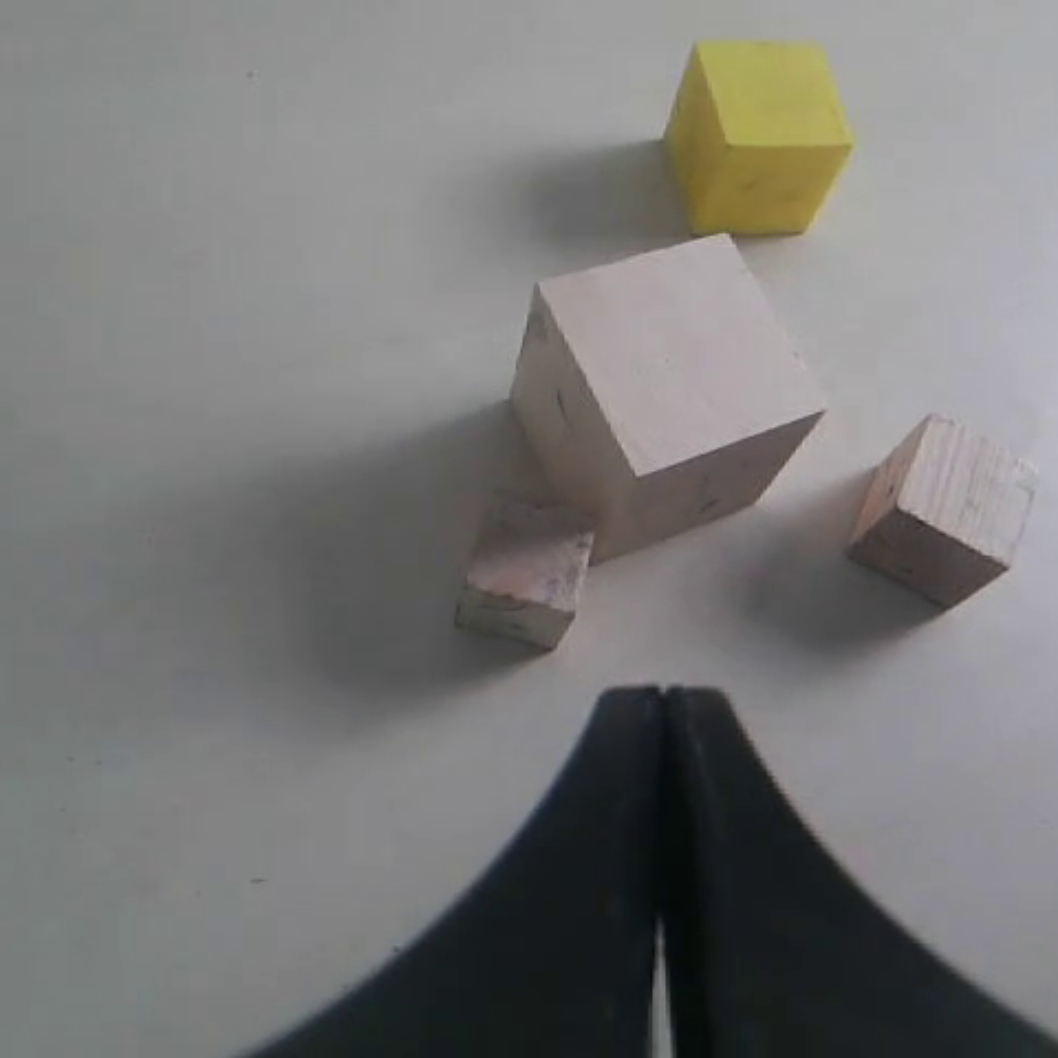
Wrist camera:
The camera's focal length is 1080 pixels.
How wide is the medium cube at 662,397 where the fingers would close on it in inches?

4.1

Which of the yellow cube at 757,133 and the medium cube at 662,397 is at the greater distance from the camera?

yellow cube

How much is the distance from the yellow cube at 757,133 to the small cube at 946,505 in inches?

7.0

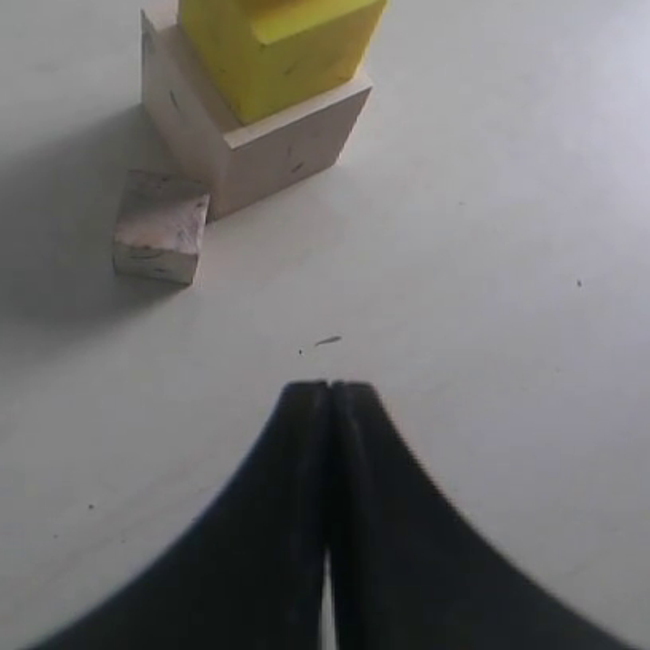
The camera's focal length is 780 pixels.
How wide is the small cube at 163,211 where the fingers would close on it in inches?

1.5

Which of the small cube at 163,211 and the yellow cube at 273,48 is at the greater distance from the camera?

small cube

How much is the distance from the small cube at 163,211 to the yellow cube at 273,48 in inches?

4.1

